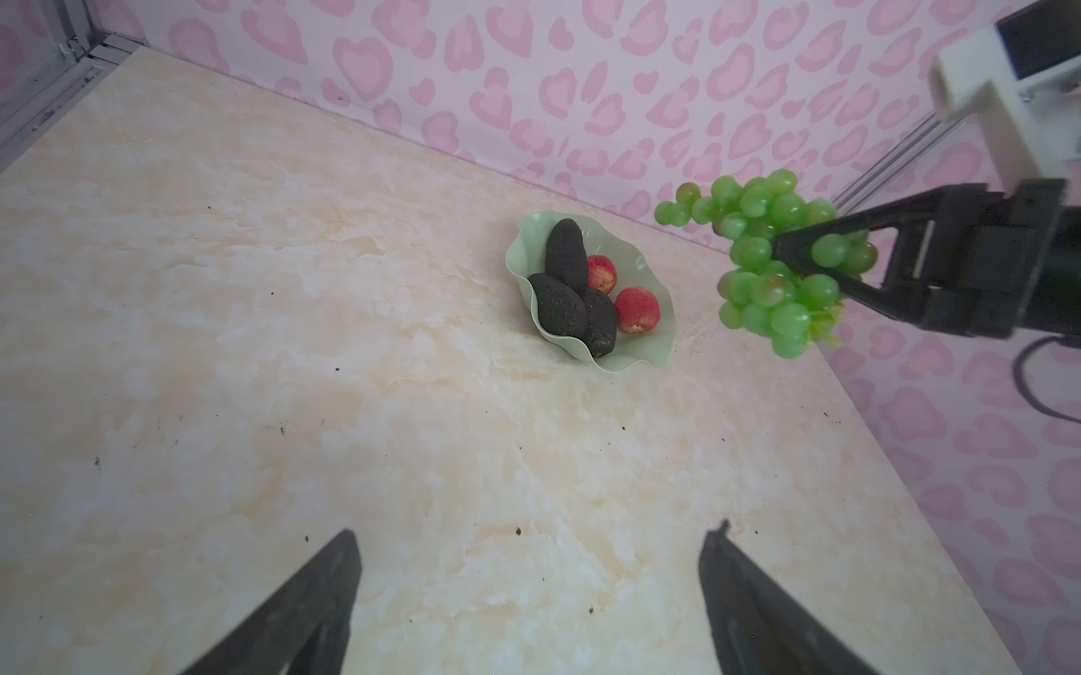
Operator: For grasp planning: is the width of the red apple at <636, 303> less than 4.8 inches?
Robot: Yes.
Operator: With respect to the red apple at <636, 303>, what is the relative position of the bowl at <647, 347> along the camera's left/right, up/down and forward/back axes? (in inches) Round it.
Robot: Right: 1 inch, down: 2 inches, forward: 0 inches.
